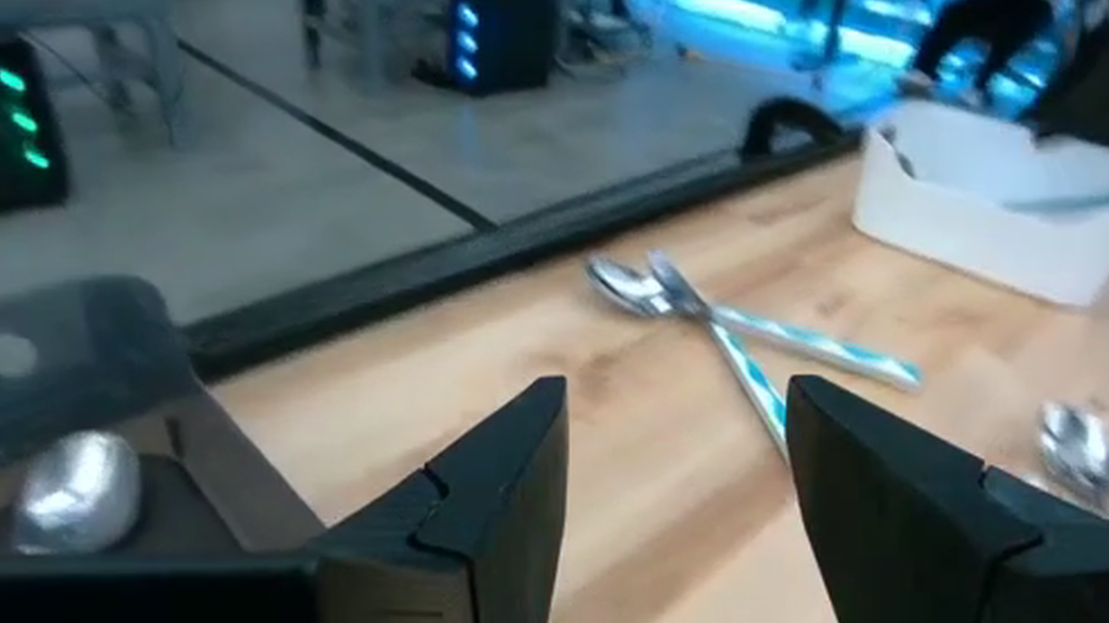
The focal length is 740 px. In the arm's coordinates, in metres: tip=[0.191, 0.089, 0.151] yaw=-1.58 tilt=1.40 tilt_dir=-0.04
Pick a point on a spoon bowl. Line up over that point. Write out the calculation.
Spoon bowl: at (77, 490)
Where the gripper would land: below the image
Gap right in the image ≈ -0.189 m
Gap up in the image ≈ 0.106 m
Image right, in the arm's axes = (cos(yaw), sin(yaw)) = (cos(-1.58), sin(-1.58)) = (-0.009, -1.000)
Image up, in the arm's axes = (-sin(yaw), cos(yaw)) = (1.000, -0.009)
Move = gap right · image right + gap up · image up = -0.189 · (-0.009, -1.000) + 0.106 · (1.000, -0.009) = (0.108, 0.188) m
Target = tip + move = (0.191, 0.089) + (0.108, 0.188) = (0.299, 0.277) m
Distance to move = √(0.108² + 0.188²) = 0.217 m
Lined up before the move (within 0.02 m)? 0.217 ≥ 0.02, so no
